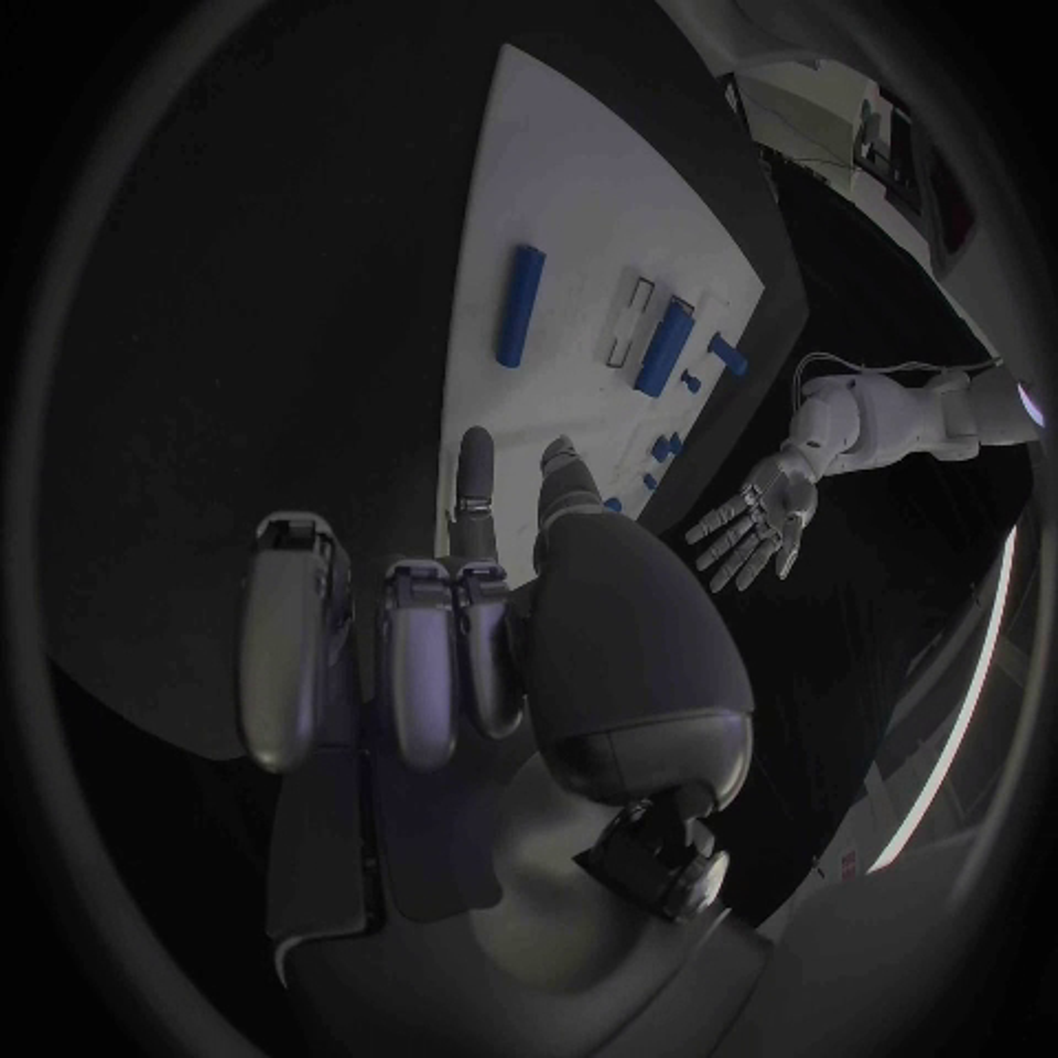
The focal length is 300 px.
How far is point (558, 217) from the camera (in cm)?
11.6
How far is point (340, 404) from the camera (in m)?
0.122
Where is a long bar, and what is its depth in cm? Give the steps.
Position in the image: (523, 305)
Opposite edges: (503, 364), (531, 248)
Size in the image = √((531 - 503)² + (364 - 248)²) = 119 px
Actual size ≈ 4.9 cm
Distance = focal length × actual size / size in the image = 300 × 4.9 / 119 = 12.4 cm
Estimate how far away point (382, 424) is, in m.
0.143
